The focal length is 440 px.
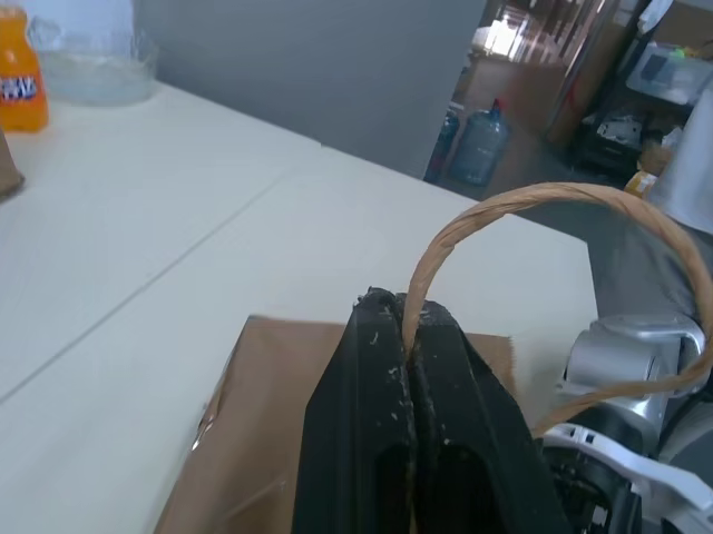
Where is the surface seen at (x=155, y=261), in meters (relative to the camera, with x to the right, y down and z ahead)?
(-0.165, -0.007, 0.359)

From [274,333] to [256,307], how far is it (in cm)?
3.4

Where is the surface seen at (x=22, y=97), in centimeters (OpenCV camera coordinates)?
(-34.4, -17.9, 44.6)

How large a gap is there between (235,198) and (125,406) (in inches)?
10.07

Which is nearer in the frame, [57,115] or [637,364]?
[637,364]

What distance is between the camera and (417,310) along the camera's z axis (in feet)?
0.242

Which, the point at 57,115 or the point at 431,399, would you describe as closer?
the point at 431,399

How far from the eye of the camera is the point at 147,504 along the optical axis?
8.84 inches

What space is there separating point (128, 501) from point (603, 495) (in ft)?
0.778

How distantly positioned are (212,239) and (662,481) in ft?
1.182

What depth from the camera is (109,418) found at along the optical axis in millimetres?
253

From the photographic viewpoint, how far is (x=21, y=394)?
0.251m

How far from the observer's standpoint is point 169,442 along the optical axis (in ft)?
0.822

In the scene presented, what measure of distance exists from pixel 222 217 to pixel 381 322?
386 millimetres

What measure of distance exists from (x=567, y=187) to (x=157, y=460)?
255 mm

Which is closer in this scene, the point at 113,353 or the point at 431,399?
the point at 431,399

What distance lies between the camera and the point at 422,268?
7.6cm

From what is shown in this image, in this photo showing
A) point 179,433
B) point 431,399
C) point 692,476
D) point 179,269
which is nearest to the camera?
point 431,399

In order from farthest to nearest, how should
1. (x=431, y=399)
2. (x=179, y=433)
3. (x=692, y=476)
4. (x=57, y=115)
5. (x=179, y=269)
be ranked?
(x=57, y=115) → (x=179, y=269) → (x=179, y=433) → (x=692, y=476) → (x=431, y=399)

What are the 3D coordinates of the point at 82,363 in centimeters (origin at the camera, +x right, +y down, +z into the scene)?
(-17.3, 5.9, 27.5)

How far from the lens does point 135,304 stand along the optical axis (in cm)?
32.1

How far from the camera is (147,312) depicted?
0.318m

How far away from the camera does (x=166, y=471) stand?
23.8cm
